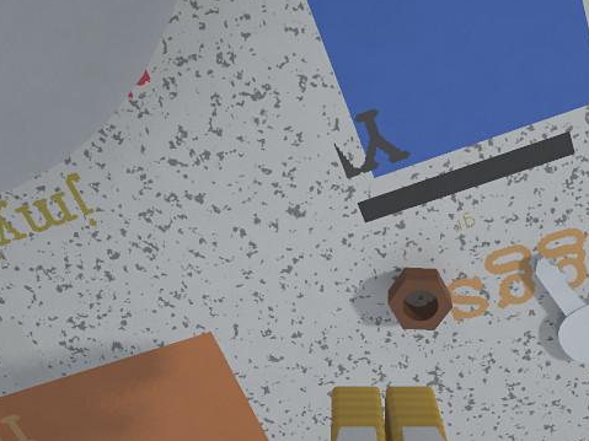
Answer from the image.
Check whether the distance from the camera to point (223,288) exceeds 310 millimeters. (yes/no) no
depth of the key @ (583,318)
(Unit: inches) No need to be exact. 7 inches
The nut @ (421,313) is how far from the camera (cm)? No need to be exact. 18 centimeters
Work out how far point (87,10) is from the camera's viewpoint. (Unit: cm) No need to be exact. 16 centimeters
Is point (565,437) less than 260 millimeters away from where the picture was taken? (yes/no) yes
